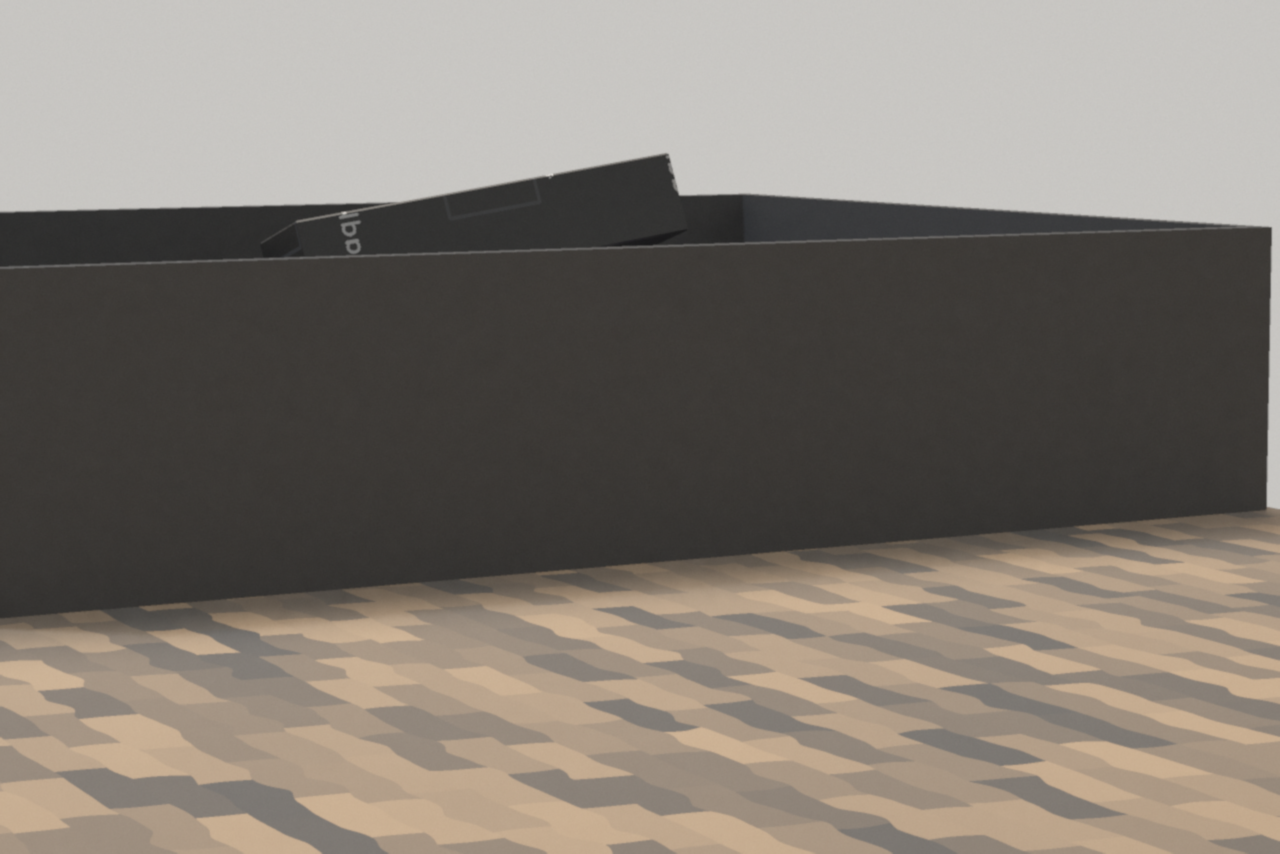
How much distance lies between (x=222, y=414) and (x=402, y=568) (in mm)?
93

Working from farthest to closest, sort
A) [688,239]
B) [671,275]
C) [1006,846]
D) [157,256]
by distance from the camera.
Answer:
[688,239], [157,256], [671,275], [1006,846]

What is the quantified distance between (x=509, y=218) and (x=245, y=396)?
0.356 meters

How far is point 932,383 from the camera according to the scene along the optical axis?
146.4 centimetres

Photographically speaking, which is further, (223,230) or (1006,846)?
(223,230)

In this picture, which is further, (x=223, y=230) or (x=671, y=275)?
(x=223, y=230)

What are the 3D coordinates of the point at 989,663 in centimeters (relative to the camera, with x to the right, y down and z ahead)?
(11.1, 7.5, 117.5)

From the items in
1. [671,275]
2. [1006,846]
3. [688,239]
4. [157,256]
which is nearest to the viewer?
[1006,846]

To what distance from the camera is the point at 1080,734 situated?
105.4cm

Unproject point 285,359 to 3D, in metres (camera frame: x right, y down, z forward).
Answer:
(-0.126, -0.024, 1.312)

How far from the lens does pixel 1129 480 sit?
152.1 centimetres

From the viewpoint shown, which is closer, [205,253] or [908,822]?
[908,822]

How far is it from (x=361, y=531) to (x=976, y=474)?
277 mm

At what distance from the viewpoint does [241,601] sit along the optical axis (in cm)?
130.3

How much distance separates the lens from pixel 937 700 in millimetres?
1108

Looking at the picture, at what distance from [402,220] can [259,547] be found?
335 mm

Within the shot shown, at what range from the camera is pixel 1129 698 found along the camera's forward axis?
1.112 meters

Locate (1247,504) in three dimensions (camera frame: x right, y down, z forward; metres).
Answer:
(0.256, 0.033, 1.556)

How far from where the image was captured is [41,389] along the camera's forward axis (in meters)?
1.264

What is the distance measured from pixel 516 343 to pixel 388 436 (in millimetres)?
62

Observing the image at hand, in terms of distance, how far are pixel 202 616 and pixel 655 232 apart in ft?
1.510

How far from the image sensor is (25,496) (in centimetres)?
126.4

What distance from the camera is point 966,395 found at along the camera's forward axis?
147.3cm
